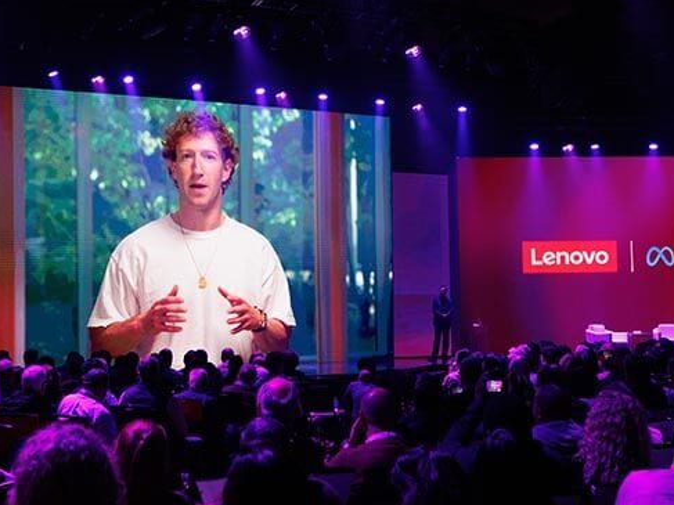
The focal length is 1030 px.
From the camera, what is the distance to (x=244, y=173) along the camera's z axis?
15.2 meters

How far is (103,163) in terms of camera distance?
46.5ft

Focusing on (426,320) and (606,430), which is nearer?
(606,430)

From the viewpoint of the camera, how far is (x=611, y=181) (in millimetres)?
18831

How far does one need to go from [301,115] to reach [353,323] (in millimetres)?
3277

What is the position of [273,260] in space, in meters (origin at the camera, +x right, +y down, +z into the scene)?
(-0.93, 0.12, 14.99)

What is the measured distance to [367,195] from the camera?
16.1 m

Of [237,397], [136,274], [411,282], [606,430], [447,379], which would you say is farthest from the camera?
[411,282]

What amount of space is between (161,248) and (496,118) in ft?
22.3

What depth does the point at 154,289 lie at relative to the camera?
14.2 m

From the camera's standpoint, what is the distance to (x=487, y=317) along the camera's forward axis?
709 inches

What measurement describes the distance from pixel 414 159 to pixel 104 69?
5773 millimetres

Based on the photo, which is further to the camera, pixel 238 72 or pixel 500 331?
pixel 500 331

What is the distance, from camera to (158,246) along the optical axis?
46.9ft

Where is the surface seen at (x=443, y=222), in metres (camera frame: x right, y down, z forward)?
(1.84, -0.52, 17.91)

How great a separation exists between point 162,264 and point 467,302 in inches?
237

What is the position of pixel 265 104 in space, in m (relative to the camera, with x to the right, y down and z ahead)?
(-1.08, -2.22, 15.51)

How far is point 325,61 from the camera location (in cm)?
1553

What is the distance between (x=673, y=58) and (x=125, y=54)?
7.99 metres

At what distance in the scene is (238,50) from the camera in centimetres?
1506

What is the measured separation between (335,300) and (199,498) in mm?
11447

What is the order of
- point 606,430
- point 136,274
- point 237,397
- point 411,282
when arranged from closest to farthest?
point 606,430 → point 237,397 → point 136,274 → point 411,282

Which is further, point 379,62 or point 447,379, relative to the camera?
point 379,62
